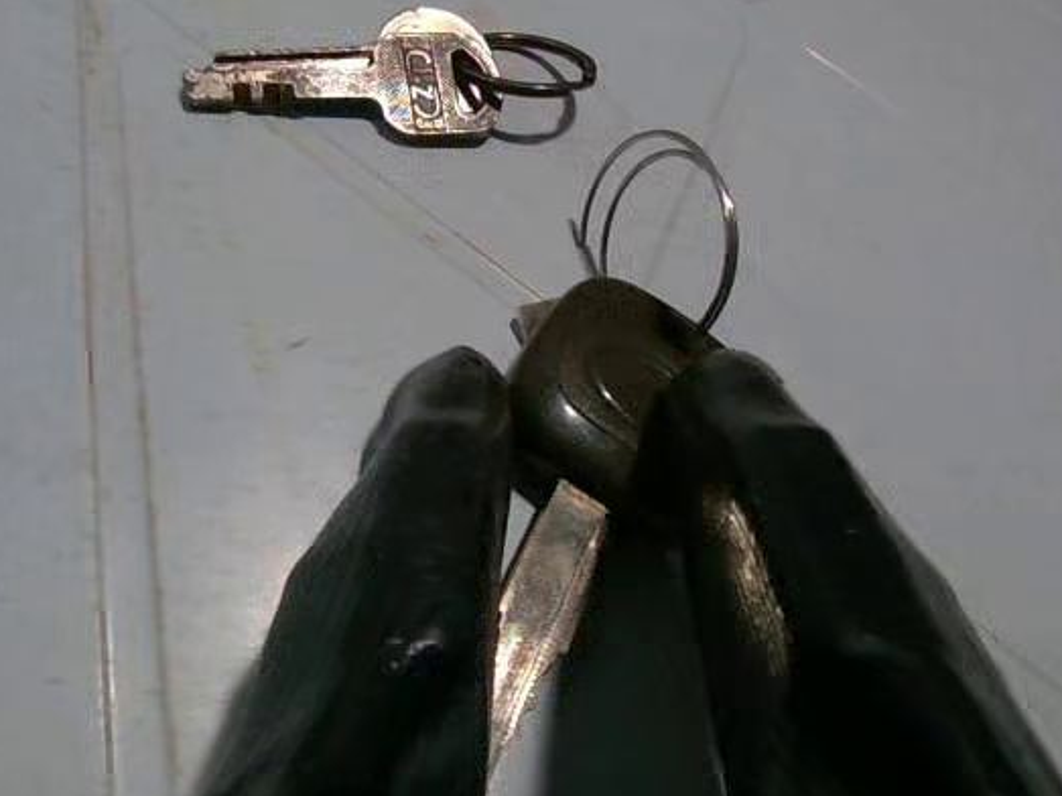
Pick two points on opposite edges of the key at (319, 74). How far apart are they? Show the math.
True size ≈ 4.9 cm
Endpoints: (185, 74), (496, 74)
Size in pixels = 496 - 185 = 311 px
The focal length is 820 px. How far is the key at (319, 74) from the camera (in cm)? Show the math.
Depth = focal length × true size / size in pixels = 820 × 4.9 / 311 = 12.9 cm
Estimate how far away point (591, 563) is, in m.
0.096
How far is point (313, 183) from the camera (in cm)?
12.3
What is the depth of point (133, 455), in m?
0.096
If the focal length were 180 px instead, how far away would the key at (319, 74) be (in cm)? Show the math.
Depth = focal length × true size / size in pixels = 180 × 4.9 / 311 = 2.8 cm
